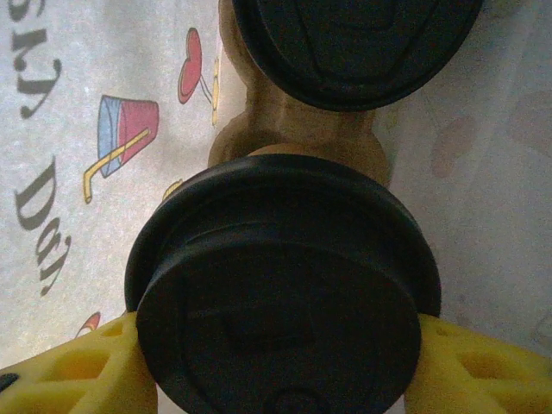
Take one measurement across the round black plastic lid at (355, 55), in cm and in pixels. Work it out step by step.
Physical span ~ 6.8 cm
Endpoints: (252, 55), (452, 55)
Span in pixels = 452 - 252 = 200 px
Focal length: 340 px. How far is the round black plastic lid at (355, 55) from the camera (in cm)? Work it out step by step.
Distance from the camera = focal length * physical span / span in pixels = 340 * 6.8 / 200 = 11.6 cm
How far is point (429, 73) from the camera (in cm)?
11.6
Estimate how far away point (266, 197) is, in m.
0.079
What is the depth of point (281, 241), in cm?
6.6
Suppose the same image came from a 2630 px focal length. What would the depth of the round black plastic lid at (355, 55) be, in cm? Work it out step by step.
Distance from the camera = focal length * physical span / span in pixels = 2630 * 6.8 / 200 = 89.4 cm
